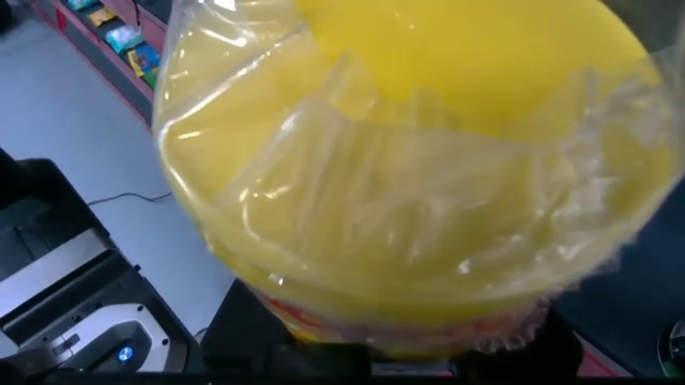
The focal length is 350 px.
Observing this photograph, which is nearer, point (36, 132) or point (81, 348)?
point (81, 348)

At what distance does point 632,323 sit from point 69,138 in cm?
205.2

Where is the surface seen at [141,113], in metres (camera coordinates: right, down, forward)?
(-0.899, -0.368, 1.601)

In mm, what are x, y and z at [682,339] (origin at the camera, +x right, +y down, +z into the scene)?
(236, 99, 240)

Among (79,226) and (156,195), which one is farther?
(156,195)

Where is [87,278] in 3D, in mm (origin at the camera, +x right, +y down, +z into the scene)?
(-322, 108, 449)

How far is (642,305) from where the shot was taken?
25.4 centimetres

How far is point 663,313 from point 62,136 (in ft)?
6.90

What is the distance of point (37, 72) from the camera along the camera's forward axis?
189.3cm

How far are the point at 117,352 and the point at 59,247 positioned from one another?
163 mm

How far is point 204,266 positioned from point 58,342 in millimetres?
927

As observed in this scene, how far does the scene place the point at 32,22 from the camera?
2102 millimetres

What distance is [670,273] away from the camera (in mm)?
265

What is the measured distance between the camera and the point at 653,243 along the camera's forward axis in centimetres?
28.0

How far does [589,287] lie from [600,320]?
24 mm

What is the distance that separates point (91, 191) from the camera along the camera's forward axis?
4.858 feet

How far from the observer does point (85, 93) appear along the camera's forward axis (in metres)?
1.78

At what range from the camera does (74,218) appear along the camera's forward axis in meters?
0.49

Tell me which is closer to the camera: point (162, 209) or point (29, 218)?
point (29, 218)

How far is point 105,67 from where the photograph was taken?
1732 mm

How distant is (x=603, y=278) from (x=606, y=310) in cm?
2.5
